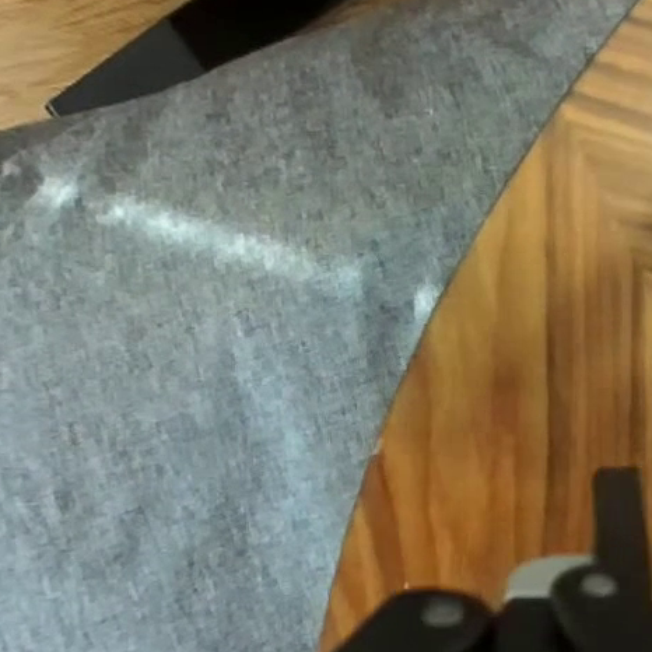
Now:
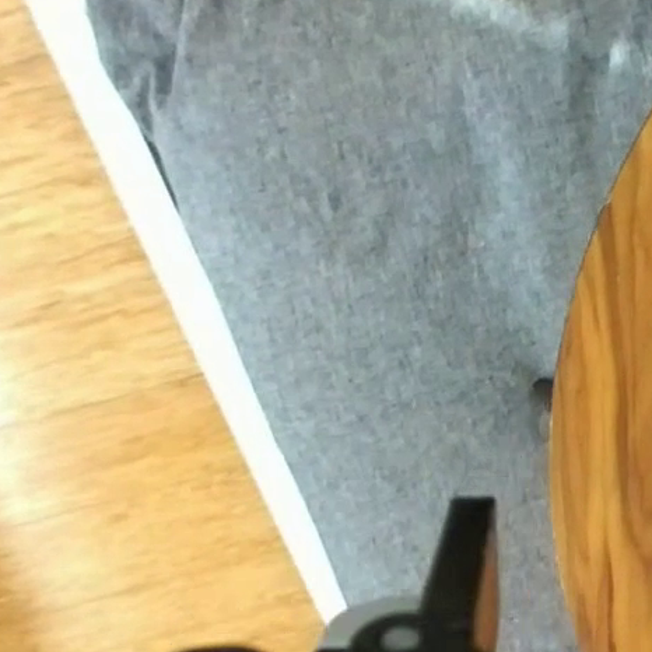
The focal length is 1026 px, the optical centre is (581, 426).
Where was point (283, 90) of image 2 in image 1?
out of view
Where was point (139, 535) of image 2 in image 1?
out of view
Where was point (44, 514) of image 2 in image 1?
out of view
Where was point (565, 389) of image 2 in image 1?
out of view
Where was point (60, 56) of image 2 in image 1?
out of view
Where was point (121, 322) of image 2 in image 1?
out of view
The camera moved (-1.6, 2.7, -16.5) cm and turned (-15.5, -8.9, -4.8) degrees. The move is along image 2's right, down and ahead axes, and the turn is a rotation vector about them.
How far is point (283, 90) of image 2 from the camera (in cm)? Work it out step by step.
In image 1: out of view, so can't triangulate
Depth by eye: about 81.6 cm
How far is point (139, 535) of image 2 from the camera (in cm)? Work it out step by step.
In image 1: out of view, so can't triangulate
Depth by eye: about 149.4 cm
